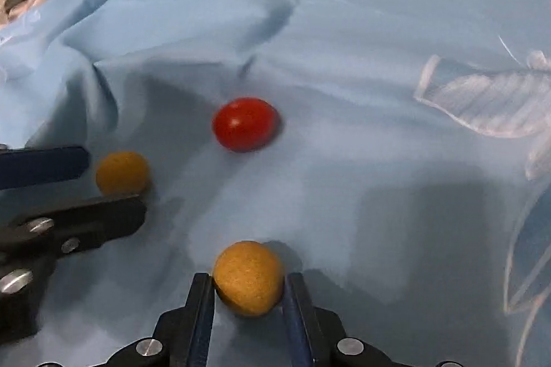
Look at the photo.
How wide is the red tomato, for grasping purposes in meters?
Somewhere near 0.031 m.
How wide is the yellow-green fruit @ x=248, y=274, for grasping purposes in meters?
Somewhere near 0.026 m.
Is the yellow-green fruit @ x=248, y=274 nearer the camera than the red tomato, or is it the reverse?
The yellow-green fruit, by the look of it.
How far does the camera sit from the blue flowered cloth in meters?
0.128 m.
